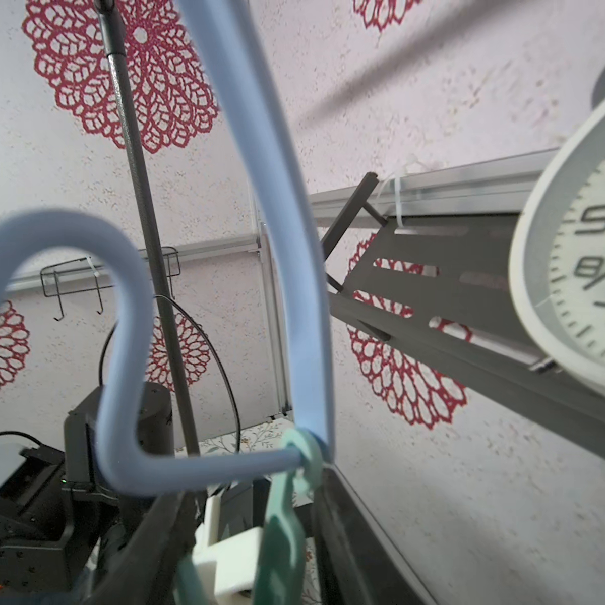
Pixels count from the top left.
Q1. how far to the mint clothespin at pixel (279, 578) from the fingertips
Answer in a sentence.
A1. From the end effector fingertips to the mint clothespin at pixel (279, 578) it is 2.0 centimetres.

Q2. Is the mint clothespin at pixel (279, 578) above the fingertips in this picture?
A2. No.

